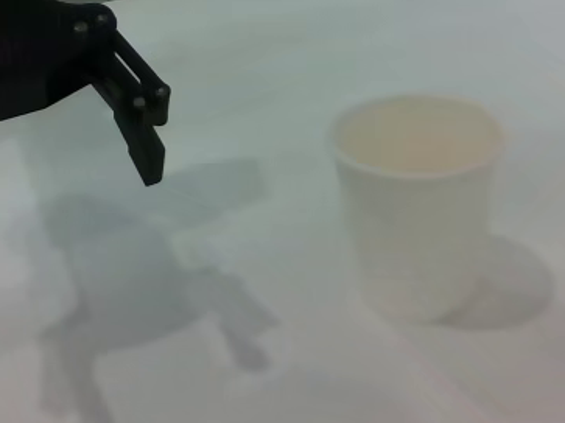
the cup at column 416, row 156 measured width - 5.9cm
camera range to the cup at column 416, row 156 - 42.8cm
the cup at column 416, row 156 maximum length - 10.1cm
